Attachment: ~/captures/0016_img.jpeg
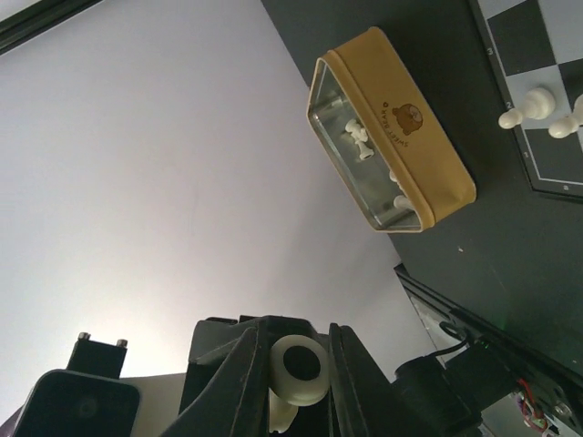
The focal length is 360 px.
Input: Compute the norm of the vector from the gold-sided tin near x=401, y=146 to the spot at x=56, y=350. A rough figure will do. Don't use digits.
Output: Thirty inches
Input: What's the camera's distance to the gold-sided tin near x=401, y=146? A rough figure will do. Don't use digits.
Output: Twelve inches
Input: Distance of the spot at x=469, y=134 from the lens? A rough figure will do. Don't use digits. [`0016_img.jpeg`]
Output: Eleven inches
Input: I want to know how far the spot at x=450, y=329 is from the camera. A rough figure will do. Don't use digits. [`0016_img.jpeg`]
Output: Twenty-two inches
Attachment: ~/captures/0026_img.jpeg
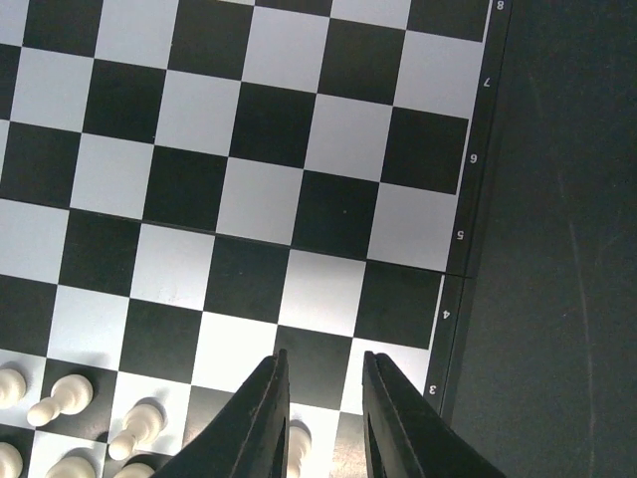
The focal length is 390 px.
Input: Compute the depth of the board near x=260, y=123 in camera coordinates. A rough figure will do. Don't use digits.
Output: Six inches
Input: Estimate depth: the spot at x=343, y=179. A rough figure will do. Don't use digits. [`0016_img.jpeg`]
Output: Nineteen inches
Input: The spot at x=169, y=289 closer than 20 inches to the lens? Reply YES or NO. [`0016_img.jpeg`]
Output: NO
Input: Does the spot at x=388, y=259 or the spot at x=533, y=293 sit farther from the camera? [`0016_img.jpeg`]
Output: The spot at x=388, y=259
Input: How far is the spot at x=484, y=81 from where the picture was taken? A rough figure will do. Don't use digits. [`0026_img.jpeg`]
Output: Six inches
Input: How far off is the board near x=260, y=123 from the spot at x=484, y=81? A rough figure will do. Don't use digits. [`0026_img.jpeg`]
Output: Four inches
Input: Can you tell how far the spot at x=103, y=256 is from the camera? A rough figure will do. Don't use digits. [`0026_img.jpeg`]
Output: Six inches
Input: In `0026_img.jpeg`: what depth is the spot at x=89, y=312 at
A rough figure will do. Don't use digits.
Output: Six inches
